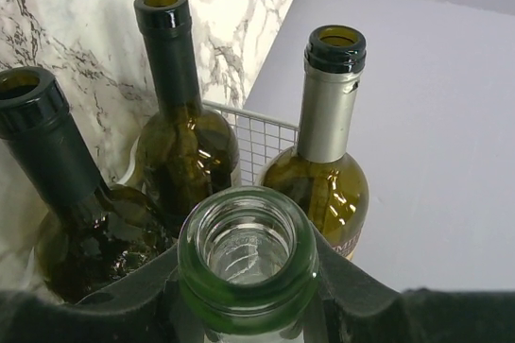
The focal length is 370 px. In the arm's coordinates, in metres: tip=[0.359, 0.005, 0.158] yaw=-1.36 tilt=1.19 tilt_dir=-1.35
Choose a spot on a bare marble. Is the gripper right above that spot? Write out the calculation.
Bare marble: at (50, 8)
Where the gripper would land: (87, 169)
Gap right in the picture: about 0.060 m (measured parallel to the ground, though from here the point appears left of the landing spot)
Gap up in the picture: about 0.041 m
Picture right, in the arm's axes = (cos(yaw), sin(yaw)) = (cos(-1.36), sin(-1.36)) = (0.209, -0.978)
Picture up, in the arm's axes = (-sin(yaw), cos(yaw)) = (0.978, 0.209)
Move = gap right * picture right + gap up * picture up = 0.060 * (0.209, -0.978) + 0.041 * (0.978, 0.209) = (0.053, -0.050) m
Goal = tip + move = (0.359, 0.005) + (0.053, -0.050) = (0.412, -0.045) m
Distance to move = sqrt(0.053^2 + (-0.050)^2) = 0.073 m
Lined up (within 0.02 m)? 0.073 >= 0.02, so no
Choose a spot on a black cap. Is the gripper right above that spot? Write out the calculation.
Black cap: at (336, 49)
Where the gripper would land: (87, 169)
Gap right in the picture: about 0.077 m
Gap up in the picture: about 0.037 m
Picture right, in the arm's axes = (cos(yaw), sin(yaw)) = (cos(-1.36), sin(-1.36)) = (0.209, -0.978)
Picture up, in the arm's axes = (-sin(yaw), cos(yaw)) = (0.978, 0.209)
Move = gap right * picture right + gap up * picture up = 0.077 * (0.209, -0.978) + 0.037 * (0.978, 0.209) = (0.052, -0.068) m
Goal = tip + move = (0.359, 0.005) + (0.052, -0.068) = (0.411, -0.063) m
Distance to move = sqrt(0.052^2 + (-0.068)^2) = 0.086 m
Lined up (within 0.02 m)? 0.086 >= 0.02, so no
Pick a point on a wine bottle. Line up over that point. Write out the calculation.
Wine bottle: at (101, 231)
Where the gripper would land: (87, 169)
Gap right in the picture: about -0.012 m (measured parallel to the ground, though from here the point appears right of the landing spot)
Gap up in the picture: about -0.033 m
Picture right, in the arm's axes = (cos(yaw), sin(yaw)) = (cos(-1.36), sin(-1.36)) = (0.209, -0.978)
Picture up, in the arm's axes = (-sin(yaw), cos(yaw)) = (0.978, 0.209)
Move = gap right * picture right + gap up * picture up = -0.012 * (0.209, -0.978) + (-0.033) * (0.978, 0.209) = (-0.035, 0.005) m
Goal = tip + move = (0.359, 0.005) + (-0.035, 0.005) = (0.324, 0.010) m
Distance to move = sqrt((-0.035)^2 + 0.005^2) = 0.035 m
Lined up before moving (within 0.02 m)? 0.035 >= 0.02, so no
